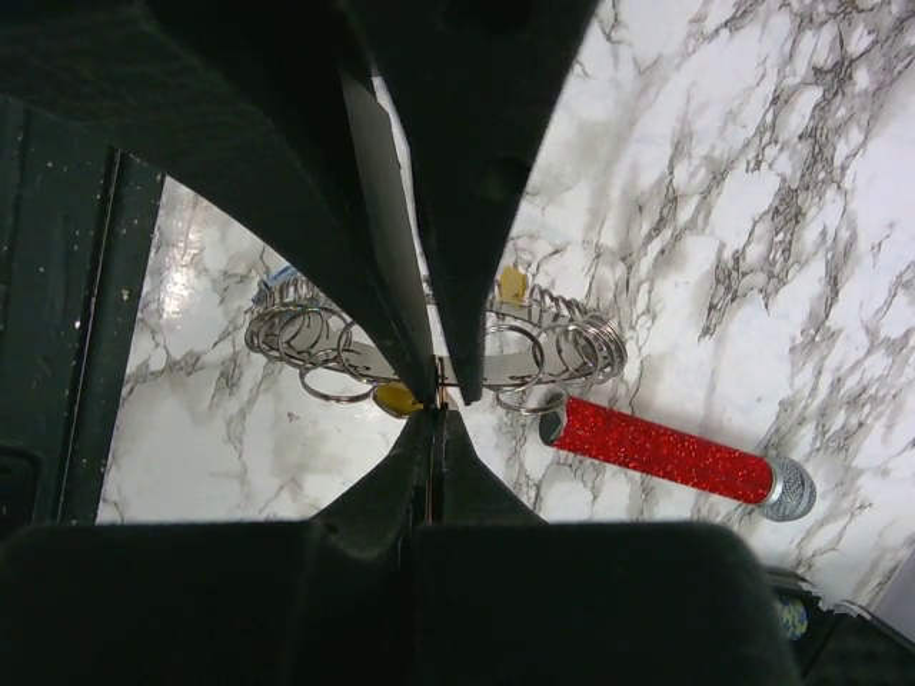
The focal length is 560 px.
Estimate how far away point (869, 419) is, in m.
0.476
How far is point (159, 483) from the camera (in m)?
0.386
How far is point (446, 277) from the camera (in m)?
0.098
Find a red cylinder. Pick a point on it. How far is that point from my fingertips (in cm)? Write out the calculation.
Where the fingertips would meet: pixel (438, 420), depth ~ 14.9 cm
Red cylinder: pixel (595, 432), depth ~ 38.9 cm
Ahead = object depth - fingertip depth = 38.9 - 14.9 = 24.0 cm
Right of the fingertips ~ 9.9 cm
Down from the fingertips ~ 4.0 cm
Total distance = sqrt(ahead**2 + right**2 + down**2) = sqrt(24.0**2 + 9.9**2 + 4.0**2) = 26.3 cm
